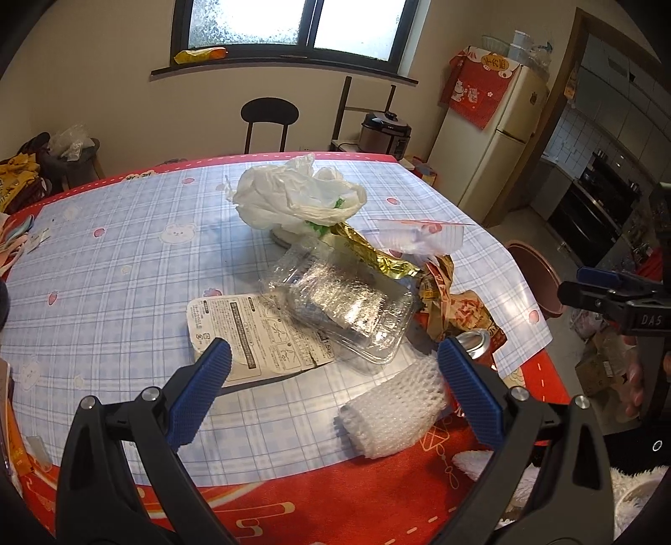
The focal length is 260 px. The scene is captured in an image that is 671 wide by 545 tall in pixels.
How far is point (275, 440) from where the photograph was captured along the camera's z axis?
217 millimetres

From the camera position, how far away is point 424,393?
23.5 cm

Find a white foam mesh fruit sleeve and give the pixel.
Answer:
(392, 409)

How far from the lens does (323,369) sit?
0.281 meters

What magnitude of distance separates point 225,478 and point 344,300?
239 millimetres

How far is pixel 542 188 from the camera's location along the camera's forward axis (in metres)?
2.407

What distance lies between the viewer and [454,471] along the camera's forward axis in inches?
8.48

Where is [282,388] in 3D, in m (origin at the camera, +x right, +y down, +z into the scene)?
(-0.059, 0.131, 0.258)

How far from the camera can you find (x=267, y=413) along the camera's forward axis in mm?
235

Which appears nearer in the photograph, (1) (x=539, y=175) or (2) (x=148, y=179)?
(2) (x=148, y=179)

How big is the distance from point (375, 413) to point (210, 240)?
335 millimetres

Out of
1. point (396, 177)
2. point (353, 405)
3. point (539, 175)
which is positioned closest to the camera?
point (353, 405)

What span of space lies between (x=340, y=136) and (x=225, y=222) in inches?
53.42

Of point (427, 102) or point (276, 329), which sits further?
point (427, 102)

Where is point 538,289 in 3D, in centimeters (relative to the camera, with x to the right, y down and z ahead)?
(63.6, 6.3, 63.3)

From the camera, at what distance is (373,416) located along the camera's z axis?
21.2 cm

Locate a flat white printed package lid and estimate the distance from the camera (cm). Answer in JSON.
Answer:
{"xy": [251, 331], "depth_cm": 27.0}

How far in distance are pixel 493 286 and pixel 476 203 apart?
1.567 metres

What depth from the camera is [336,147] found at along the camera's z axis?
4.844 feet

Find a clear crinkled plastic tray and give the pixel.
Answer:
(348, 302)
